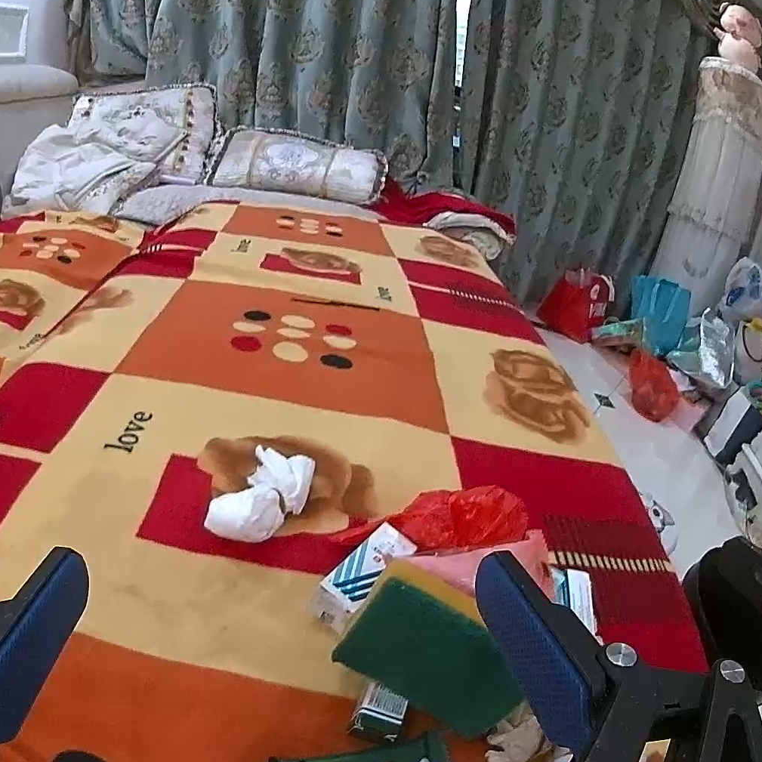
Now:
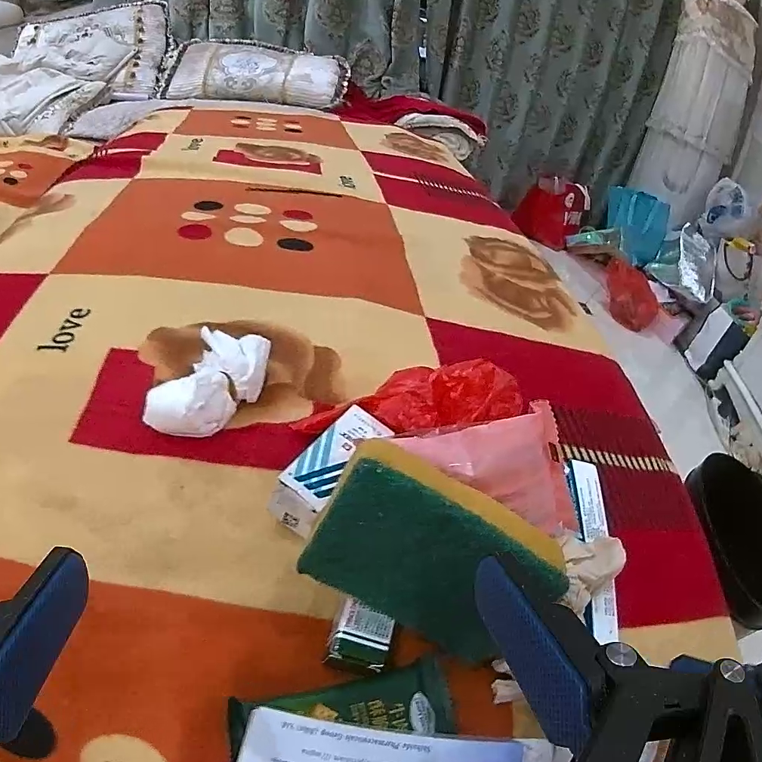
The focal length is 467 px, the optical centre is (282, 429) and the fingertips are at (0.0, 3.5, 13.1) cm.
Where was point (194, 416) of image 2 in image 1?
[249, 526]
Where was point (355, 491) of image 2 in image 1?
[382, 602]
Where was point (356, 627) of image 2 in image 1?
[376, 706]
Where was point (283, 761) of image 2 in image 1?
out of view
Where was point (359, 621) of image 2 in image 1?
[379, 701]
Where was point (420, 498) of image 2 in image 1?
[433, 608]
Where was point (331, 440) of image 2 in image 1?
[365, 553]
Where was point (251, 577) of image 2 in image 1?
[292, 661]
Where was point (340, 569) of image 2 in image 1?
[366, 660]
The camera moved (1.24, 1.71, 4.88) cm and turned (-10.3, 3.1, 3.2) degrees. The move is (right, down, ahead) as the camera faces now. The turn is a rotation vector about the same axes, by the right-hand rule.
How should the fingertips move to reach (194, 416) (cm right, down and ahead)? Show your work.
In image 1: (249, 526)
Lens distortion: small
Corrected for the turn = (249, 526) rotated by (10.3, -3.1, -3.2) degrees = (227, 443)
Shift in x = 227 - 194 = 33 px
Pixels from centre = 227 - 282 = -55 px
Depth = (focal length × move right - pixels from centre × move ahead) / shift = (467 × 1.24 - (-55) × 4.88) / 33 = (579.08 - (-268.4)) / 33 = 847.48 / 33 = 25.7 cm
Right of the camera = (x - centre x) × depth / focal length = (194 - 282) × 25.7 / 467 = -4.8 cm
Down from the camera = (y - centre y) × depth / focal length = (416 - 429) × 25.7 / 467 = -0.7 cm
From the fingertips = (right, down, depth) - fingertips = (-4.8, -0.7, 25.7) - (0.0, 3.5, 13.1) = (-4.8, -4.2, 12.6) cm
If I closed now, would that point be between the fingertips? no
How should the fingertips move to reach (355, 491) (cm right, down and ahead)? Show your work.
In image 1: (382, 602)
Lens distortion: too large to triangulate
Estimated depth ≈ 15.9 cm
Right of the camera = (x - centre x) × depth / focal length = (355 - 282) × 15.9 / 467 = 2.5 cm
Down from the camera = (y - centre y) × depth / focal length = (491 - 429) × 15.9 / 467 = 2.1 cm
From the fingertips = (right, down, depth) - fingertips = (2.5, 2.1, 15.9) - (0.0, 3.5, 13.1) = (2.5, -1.4, 2.8) cm
If I closed now, would that point be between the fingertips? no
